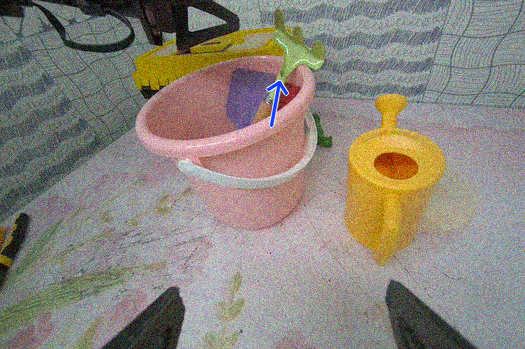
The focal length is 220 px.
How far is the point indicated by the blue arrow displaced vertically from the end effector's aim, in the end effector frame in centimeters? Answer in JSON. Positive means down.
{"down_cm": -6.1}
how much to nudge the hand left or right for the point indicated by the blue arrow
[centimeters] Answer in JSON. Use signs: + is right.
{"right_cm": -0.5}
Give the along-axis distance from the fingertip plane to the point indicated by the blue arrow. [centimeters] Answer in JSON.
{"estimate_cm": 24.5}
